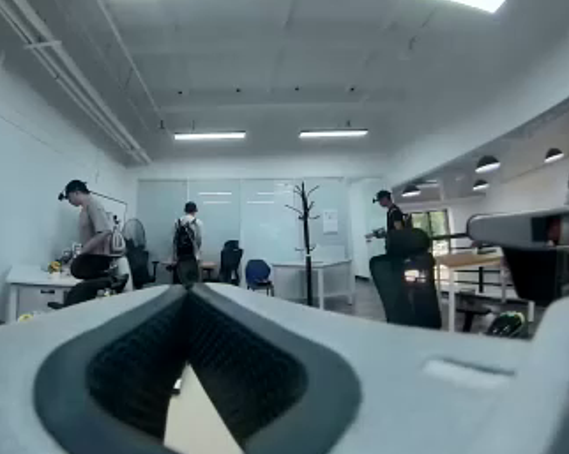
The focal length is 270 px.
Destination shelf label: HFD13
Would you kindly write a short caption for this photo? A gripper's view of people at work in a bright room.
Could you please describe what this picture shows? It shows a bright, white-walled room seen from behind a gripper, with three people wearing headgear, along with desks, chairs and a dark coat stand.
i need the depth for the coat stand at x=304, y=219 2.99 metres.
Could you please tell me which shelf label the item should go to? The item should go to the shelf labelled HFD13.
The point at x=48, y=232: less than 1 metre from camera? No.
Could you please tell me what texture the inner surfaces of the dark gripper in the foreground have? They have a fine, ridged, mesh-like texture.
The point at x=128, y=30 or the point at x=172, y=212: which one is nearer the camera? The point at x=128, y=30.
